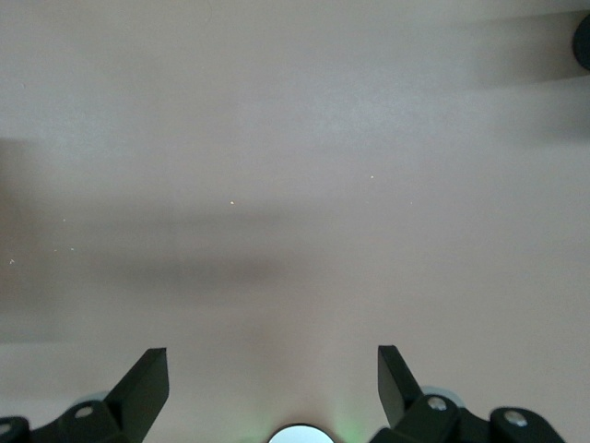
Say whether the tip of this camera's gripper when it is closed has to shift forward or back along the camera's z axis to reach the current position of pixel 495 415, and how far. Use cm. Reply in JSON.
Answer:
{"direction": "back", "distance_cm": 6.5}

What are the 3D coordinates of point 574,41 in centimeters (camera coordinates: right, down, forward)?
(43.7, -28.7, 55.9)

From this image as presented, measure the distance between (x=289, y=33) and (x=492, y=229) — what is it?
48.1 centimetres

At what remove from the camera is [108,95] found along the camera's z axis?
60.4 centimetres

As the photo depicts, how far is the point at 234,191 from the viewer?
628 millimetres

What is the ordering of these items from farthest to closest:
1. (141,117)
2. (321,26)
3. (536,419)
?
1. (141,117)
2. (321,26)
3. (536,419)

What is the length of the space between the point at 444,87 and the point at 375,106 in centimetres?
11.6

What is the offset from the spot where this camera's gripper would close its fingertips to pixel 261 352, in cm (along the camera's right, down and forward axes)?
(-5.8, 18.9, 52.2)

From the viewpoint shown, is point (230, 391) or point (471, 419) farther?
point (230, 391)

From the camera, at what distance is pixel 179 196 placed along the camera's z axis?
0.63 meters

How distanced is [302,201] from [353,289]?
18.6cm

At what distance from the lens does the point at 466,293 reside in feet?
2.12

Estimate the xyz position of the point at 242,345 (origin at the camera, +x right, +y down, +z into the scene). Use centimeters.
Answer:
(-10.4, 23.6, 68.4)

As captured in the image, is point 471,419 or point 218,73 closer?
point 471,419

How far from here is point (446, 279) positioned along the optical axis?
2.113 feet

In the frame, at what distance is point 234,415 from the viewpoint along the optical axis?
716mm

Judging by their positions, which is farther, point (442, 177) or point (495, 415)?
point (442, 177)

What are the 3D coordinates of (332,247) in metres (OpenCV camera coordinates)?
(0.063, 0.045, 0.641)

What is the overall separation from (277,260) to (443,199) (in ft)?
1.02

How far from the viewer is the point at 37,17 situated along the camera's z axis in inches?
23.01

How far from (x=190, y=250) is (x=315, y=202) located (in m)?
0.24

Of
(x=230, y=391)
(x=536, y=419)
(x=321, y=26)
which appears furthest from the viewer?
(x=230, y=391)

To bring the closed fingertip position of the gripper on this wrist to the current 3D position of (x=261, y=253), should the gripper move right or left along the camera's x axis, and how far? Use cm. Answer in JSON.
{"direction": "left", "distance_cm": 5.4}

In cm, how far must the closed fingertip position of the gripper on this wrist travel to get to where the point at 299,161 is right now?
48.0

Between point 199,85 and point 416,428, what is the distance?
609 mm

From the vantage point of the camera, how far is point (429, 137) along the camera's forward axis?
1.964 ft

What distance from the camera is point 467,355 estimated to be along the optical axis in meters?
0.67
